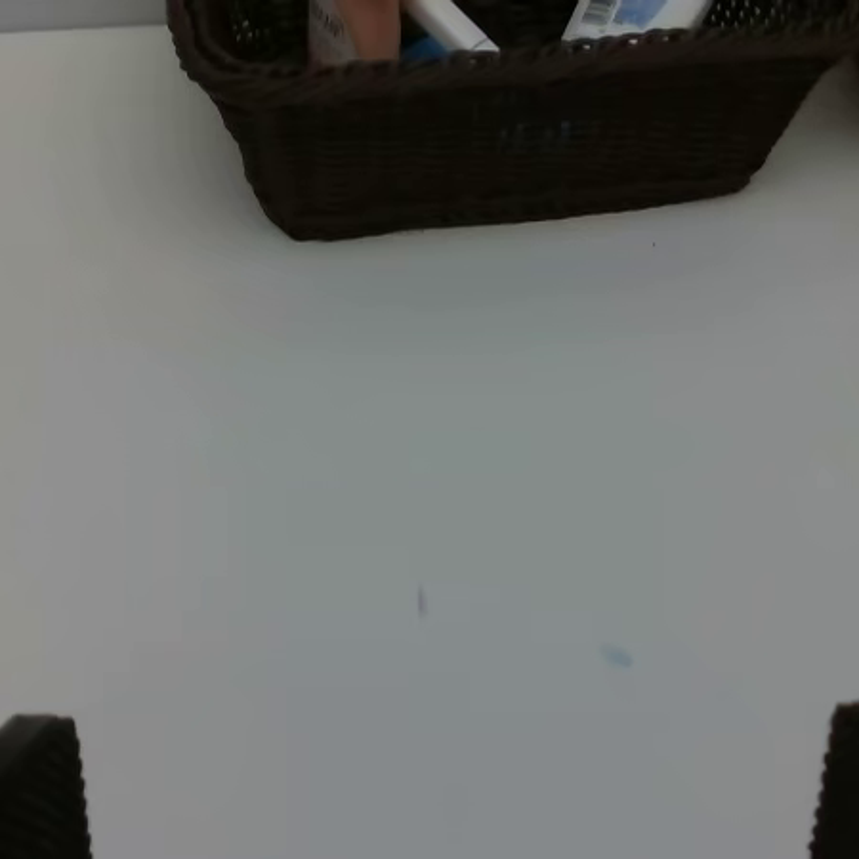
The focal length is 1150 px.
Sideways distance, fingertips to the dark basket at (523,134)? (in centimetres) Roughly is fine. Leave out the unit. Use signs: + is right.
4

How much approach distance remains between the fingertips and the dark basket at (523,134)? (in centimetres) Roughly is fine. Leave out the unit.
37

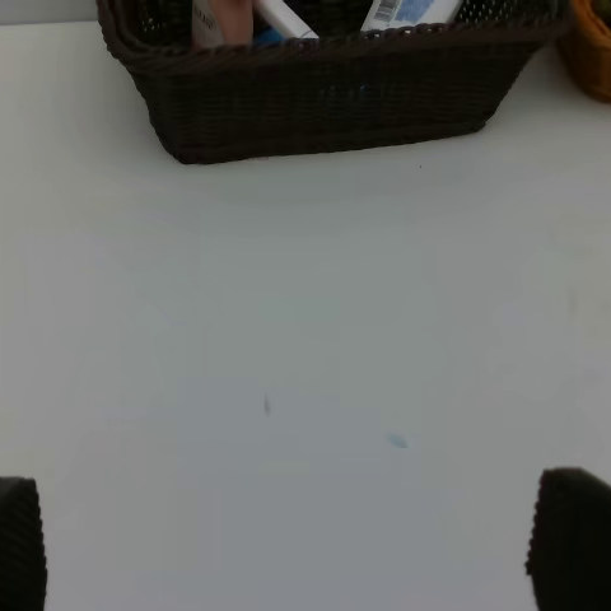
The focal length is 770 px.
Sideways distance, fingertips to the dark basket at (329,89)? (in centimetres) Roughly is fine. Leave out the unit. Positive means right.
4

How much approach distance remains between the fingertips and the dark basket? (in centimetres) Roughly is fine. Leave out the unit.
38

